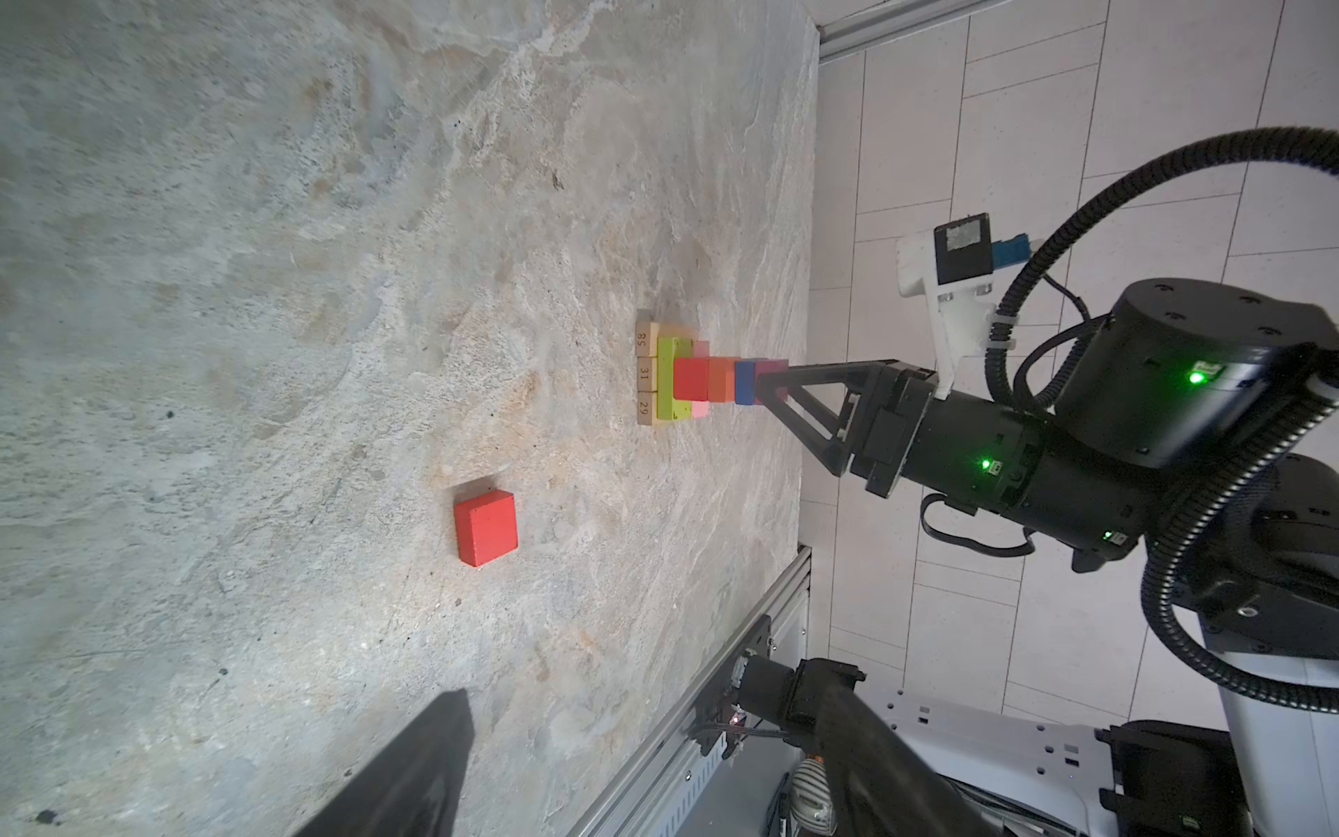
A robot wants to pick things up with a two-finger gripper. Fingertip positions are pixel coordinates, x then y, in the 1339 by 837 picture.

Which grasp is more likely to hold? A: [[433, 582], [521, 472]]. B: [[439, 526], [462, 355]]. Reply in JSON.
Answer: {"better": "A", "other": "slips"}

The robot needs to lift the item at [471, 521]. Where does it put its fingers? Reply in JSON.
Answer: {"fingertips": [[417, 561], [534, 494]]}

